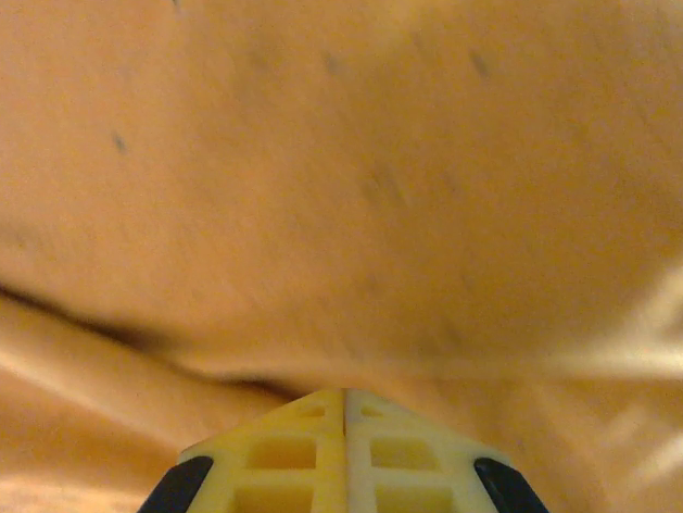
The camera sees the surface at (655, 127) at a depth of 0.083 metres.
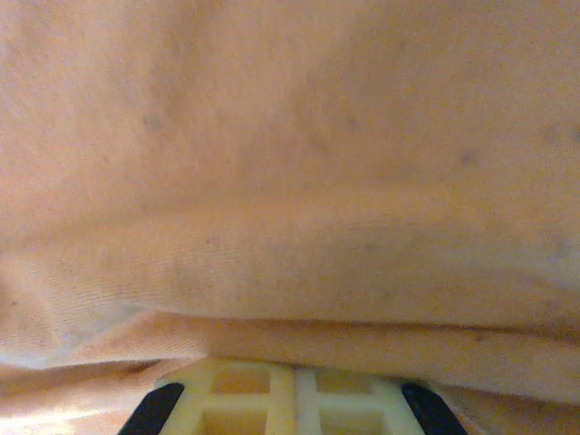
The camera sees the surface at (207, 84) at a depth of 0.066 metres.
